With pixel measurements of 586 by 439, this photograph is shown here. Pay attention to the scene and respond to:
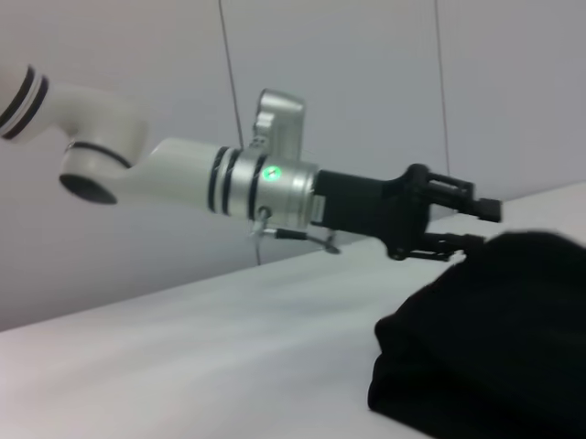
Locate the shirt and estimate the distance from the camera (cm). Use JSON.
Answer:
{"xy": [494, 347], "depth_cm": 42.6}

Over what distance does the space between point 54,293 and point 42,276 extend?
0.029m

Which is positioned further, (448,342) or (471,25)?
(471,25)

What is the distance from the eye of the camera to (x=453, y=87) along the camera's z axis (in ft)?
3.437

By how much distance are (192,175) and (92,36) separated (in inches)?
16.30

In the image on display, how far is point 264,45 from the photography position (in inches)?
34.70

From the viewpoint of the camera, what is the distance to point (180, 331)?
1.975 feet

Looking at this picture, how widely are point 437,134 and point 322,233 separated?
0.975ft

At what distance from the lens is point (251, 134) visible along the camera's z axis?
0.890 m

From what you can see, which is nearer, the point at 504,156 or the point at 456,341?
the point at 456,341

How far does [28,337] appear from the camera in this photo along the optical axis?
65.4cm

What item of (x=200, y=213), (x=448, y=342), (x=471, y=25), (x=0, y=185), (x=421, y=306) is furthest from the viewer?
(x=471, y=25)

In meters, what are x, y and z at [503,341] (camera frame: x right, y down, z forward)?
(0.158, 0.094, 0.434)

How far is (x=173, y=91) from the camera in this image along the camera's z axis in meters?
0.830

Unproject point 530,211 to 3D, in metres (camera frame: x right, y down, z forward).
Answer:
(0.403, -0.016, 0.973)

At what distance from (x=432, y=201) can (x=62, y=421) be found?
0.341 metres

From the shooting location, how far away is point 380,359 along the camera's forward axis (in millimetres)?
437

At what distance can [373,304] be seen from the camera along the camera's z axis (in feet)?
1.949
